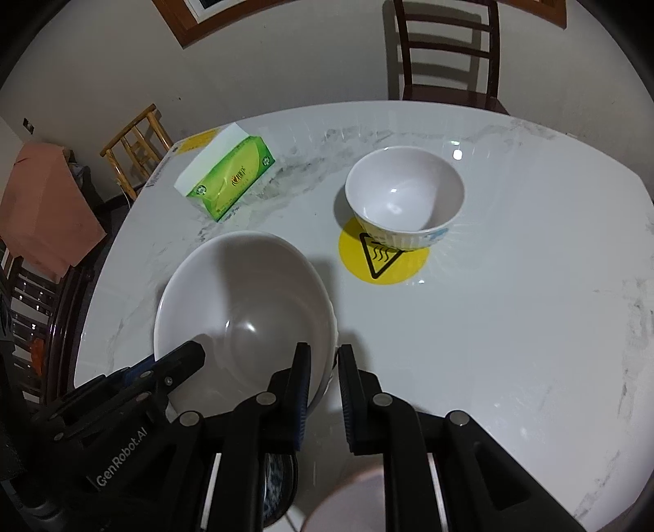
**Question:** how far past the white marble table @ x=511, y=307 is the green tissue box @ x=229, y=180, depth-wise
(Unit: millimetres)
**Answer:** about 116 millimetres

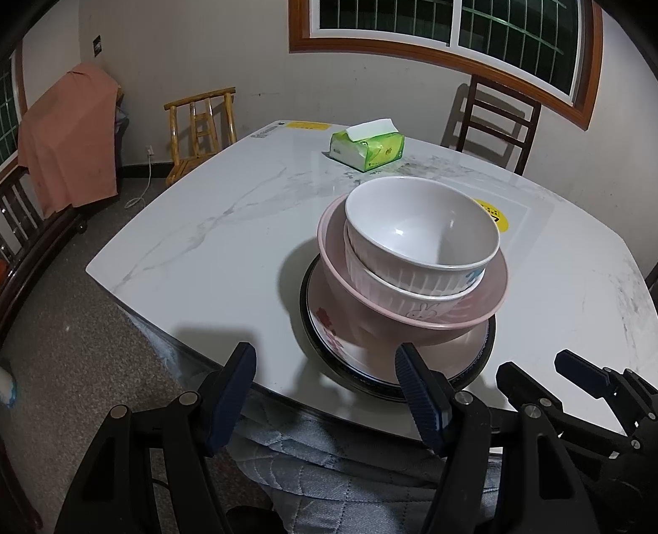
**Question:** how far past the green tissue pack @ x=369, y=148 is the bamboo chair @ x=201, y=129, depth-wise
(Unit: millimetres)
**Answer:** about 801 millimetres

